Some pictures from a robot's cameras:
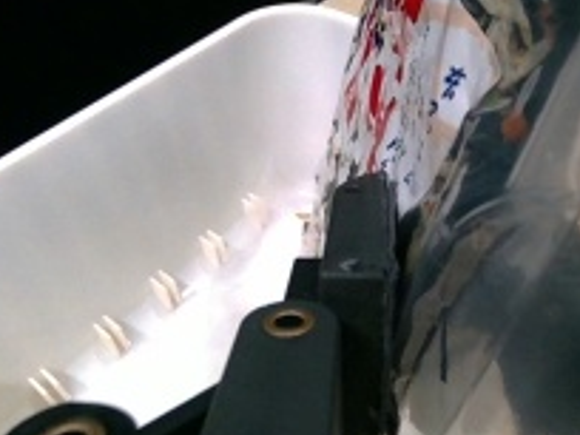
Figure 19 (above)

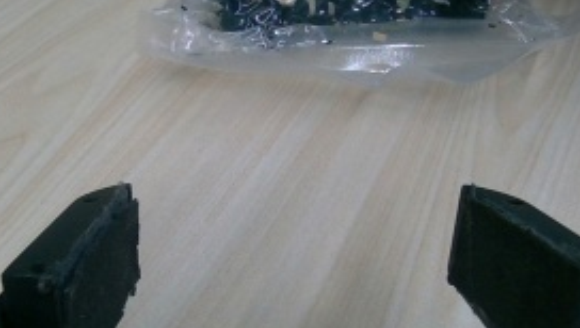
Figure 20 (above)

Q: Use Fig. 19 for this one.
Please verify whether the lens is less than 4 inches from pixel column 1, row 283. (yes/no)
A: no
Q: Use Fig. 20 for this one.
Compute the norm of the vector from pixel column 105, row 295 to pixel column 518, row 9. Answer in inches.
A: 9.5 inches
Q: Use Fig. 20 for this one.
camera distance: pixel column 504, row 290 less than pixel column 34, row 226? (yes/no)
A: yes
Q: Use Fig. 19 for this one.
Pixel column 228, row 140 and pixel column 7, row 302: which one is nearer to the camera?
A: pixel column 7, row 302
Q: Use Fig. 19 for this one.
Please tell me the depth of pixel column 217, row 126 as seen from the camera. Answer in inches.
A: 10.3 inches
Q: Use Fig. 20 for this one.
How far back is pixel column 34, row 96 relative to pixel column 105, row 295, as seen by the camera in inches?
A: 4.5 inches
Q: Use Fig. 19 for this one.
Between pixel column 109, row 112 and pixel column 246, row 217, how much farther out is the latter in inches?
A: 2.5 inches
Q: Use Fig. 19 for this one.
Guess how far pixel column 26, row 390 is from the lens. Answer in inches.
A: 9.1 inches
